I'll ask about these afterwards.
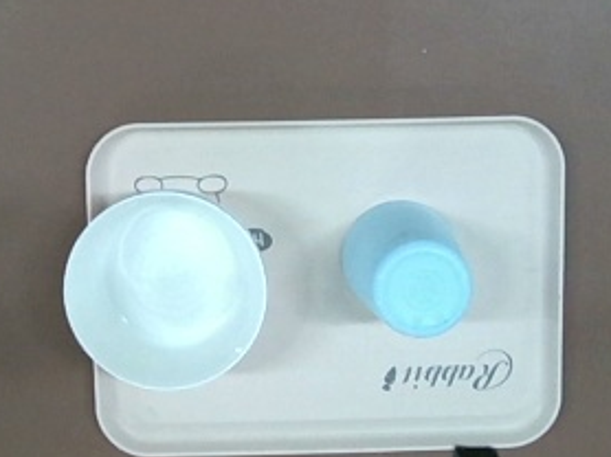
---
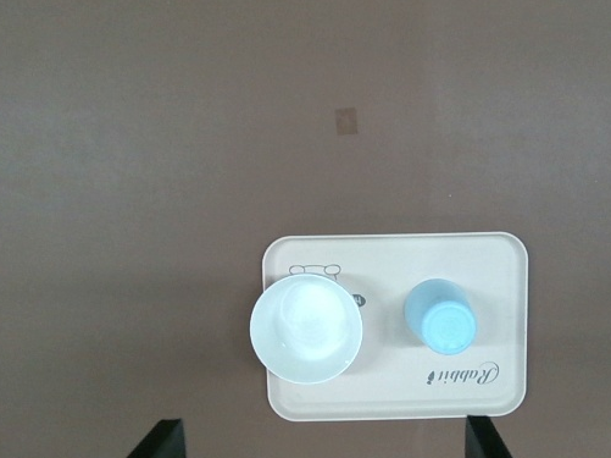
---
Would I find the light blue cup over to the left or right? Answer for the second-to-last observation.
right
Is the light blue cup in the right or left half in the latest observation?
right
